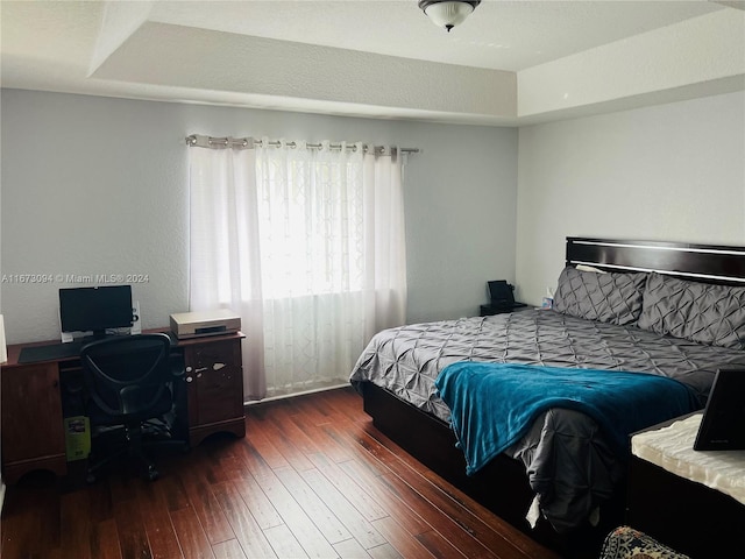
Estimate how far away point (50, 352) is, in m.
3.402
